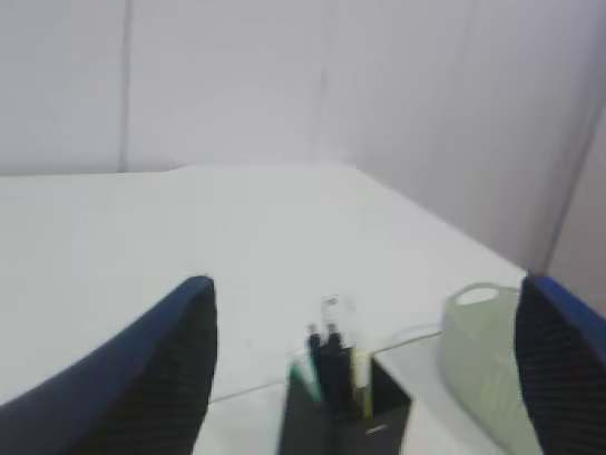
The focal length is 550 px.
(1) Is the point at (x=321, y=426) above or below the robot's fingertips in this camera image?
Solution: In the camera image, the point at (x=321, y=426) is below the robot's fingertips.
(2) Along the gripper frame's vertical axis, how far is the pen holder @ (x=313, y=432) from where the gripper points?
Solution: You'd move 10.0 in down.
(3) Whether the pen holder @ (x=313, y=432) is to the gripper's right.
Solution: nope
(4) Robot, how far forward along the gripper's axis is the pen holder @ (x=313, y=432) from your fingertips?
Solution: 8.2 in in the pointing direction.
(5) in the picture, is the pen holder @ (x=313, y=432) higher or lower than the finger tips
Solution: The pen holder @ (x=313, y=432) is lower in the picture.
